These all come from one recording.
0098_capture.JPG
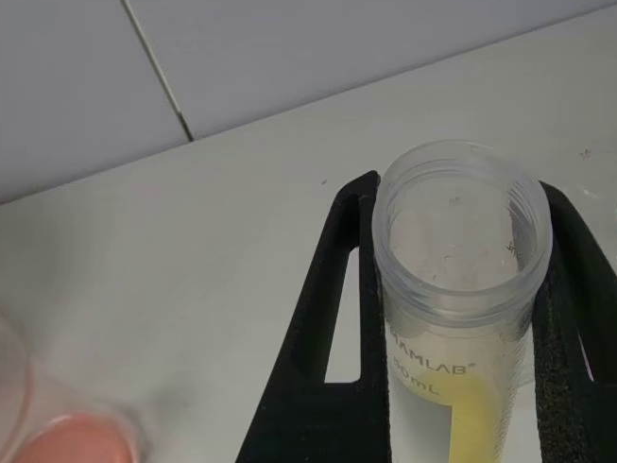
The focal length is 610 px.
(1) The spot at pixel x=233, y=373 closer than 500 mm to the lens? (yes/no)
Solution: Yes.
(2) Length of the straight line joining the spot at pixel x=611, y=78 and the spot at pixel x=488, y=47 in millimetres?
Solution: 98 mm.
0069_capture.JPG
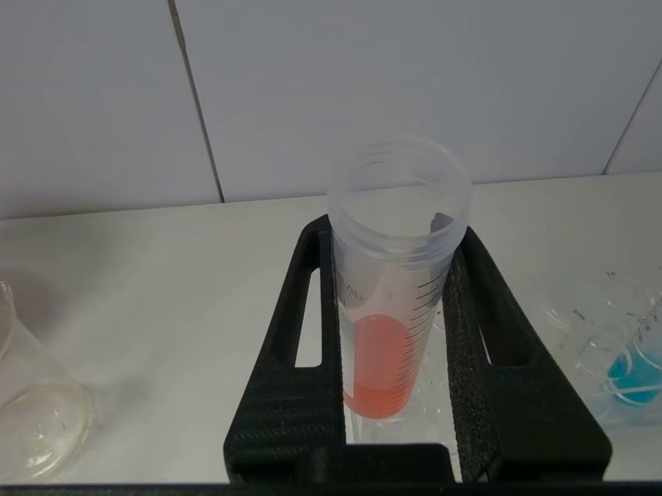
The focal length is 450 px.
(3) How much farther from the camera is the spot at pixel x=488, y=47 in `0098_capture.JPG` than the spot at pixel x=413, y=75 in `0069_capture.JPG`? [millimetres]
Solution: 99 mm.
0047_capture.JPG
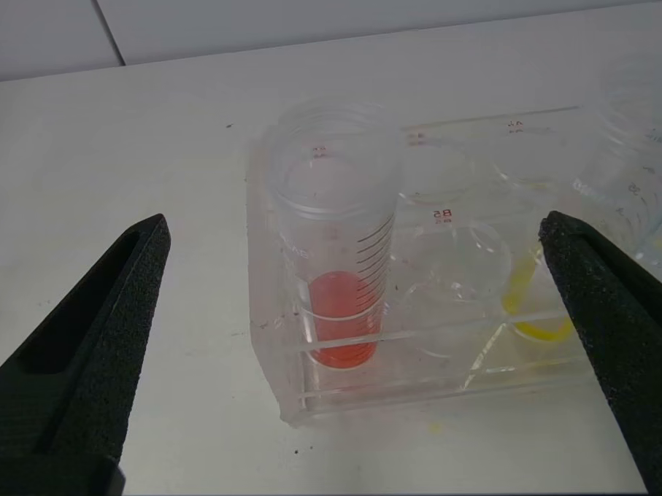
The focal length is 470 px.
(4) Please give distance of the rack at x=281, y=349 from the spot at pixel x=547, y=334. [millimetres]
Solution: 107 mm.
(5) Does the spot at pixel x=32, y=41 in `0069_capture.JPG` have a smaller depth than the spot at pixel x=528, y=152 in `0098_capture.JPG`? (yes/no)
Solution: Yes.
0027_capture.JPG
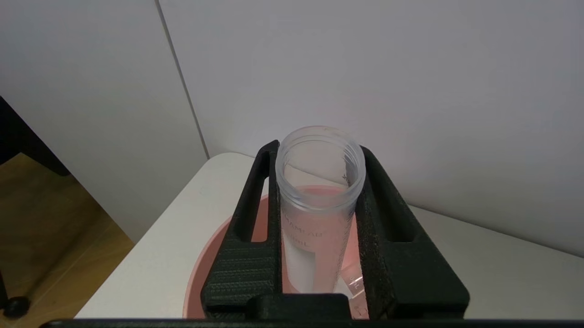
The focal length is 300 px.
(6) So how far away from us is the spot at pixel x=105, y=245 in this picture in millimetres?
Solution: 1180 mm.
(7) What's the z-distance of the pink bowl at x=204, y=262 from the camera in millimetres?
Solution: 181 mm.
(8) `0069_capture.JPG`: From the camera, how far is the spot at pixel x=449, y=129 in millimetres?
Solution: 407 mm.
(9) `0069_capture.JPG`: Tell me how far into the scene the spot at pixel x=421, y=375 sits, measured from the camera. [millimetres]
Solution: 313 mm.
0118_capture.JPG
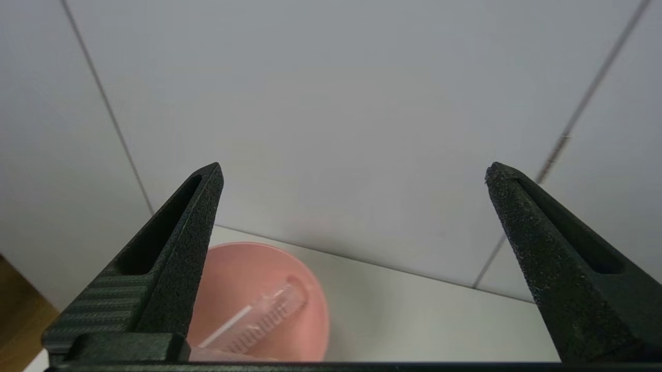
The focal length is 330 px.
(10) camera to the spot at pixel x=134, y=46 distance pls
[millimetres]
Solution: 279 mm.
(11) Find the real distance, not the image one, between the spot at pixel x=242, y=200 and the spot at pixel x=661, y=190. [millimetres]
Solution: 369 mm.
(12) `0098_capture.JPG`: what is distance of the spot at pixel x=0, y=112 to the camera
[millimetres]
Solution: 408 mm.
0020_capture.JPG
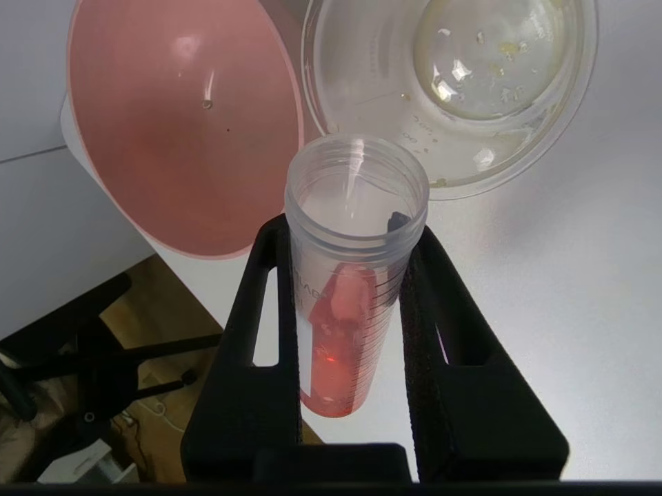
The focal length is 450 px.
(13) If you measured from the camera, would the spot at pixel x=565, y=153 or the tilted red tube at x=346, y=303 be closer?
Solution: The tilted red tube at x=346, y=303.
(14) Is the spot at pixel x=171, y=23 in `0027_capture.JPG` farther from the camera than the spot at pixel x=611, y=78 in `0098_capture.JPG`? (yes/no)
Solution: No.
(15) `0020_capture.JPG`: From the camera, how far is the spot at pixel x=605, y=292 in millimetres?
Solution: 234 mm.
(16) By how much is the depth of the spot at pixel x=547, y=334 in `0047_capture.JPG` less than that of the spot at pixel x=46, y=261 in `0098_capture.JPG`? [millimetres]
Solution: 256 mm.
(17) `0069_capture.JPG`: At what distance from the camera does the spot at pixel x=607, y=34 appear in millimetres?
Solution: 351 mm.
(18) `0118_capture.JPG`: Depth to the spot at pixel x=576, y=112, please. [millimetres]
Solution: 230 mm.
